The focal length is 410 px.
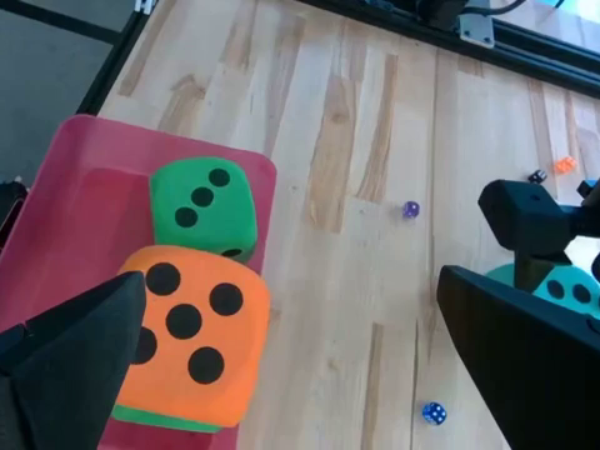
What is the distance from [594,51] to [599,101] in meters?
0.081

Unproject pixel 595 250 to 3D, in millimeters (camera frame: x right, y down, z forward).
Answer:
(339, 29, 499)

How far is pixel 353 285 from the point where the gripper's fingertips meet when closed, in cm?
29.9

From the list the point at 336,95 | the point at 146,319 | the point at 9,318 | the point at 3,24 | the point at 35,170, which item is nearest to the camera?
the point at 146,319

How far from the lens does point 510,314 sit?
86 millimetres

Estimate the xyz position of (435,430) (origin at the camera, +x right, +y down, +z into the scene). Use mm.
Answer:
(117, 179, 365)

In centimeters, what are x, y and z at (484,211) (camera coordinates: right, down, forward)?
(13.7, -1.0, 31.8)

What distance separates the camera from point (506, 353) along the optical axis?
0.087m

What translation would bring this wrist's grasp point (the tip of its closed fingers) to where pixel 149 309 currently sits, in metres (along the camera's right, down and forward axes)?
(-0.072, 0.022, 0.078)

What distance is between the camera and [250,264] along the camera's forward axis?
0.346 m

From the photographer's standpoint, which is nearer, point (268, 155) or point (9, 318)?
point (9, 318)

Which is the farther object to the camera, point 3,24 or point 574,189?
point 3,24

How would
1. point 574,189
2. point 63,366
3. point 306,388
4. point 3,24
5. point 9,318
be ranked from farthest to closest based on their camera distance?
point 3,24 > point 574,189 > point 306,388 > point 9,318 > point 63,366

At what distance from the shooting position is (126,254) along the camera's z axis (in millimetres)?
353

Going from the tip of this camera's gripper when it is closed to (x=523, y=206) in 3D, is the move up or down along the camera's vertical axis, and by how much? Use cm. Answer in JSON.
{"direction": "up", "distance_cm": 3.0}

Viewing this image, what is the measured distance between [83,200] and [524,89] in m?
0.586

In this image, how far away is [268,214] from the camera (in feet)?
1.154

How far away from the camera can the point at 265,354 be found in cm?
35.2

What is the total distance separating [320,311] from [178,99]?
0.272m

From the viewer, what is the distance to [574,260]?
48.5cm

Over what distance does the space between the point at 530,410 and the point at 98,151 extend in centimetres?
38.0

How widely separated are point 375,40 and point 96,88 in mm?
363

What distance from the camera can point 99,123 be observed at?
1.087 feet

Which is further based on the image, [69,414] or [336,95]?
[336,95]

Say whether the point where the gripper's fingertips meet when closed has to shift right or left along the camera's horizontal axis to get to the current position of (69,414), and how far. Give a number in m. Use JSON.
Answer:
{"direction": "left", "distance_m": 0.042}

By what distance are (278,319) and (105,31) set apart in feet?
4.953

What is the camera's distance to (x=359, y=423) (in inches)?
13.79
